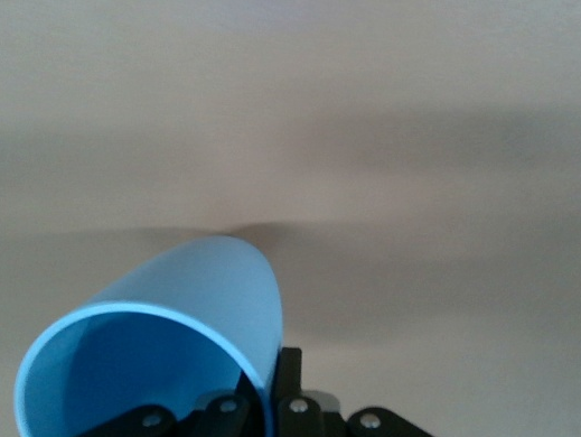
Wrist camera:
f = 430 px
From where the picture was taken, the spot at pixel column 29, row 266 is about 25.2 centimeters away.
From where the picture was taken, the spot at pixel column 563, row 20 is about 20.1 centimeters away.
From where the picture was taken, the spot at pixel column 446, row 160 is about 22.6 centimeters away.
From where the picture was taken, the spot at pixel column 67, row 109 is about 21.9 centimeters away.
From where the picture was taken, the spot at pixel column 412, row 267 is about 24.9 centimeters away.
